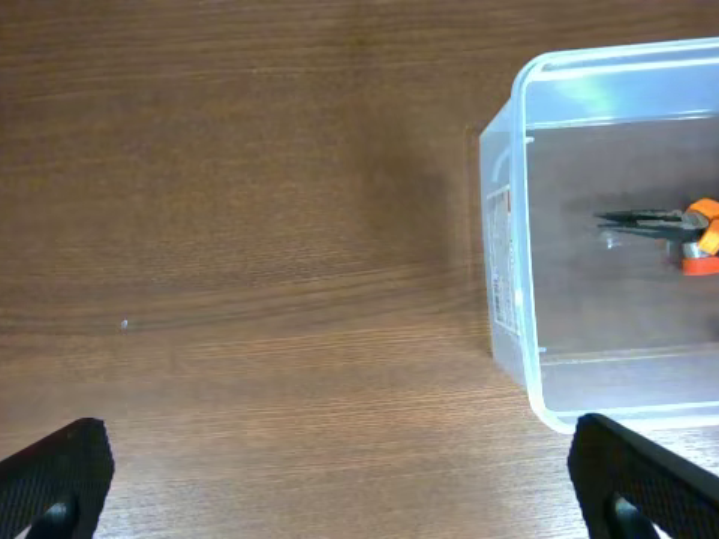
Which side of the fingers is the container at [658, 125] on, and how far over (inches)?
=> 8.4 inches to the right
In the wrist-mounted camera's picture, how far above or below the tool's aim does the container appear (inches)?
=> 0.7 inches up
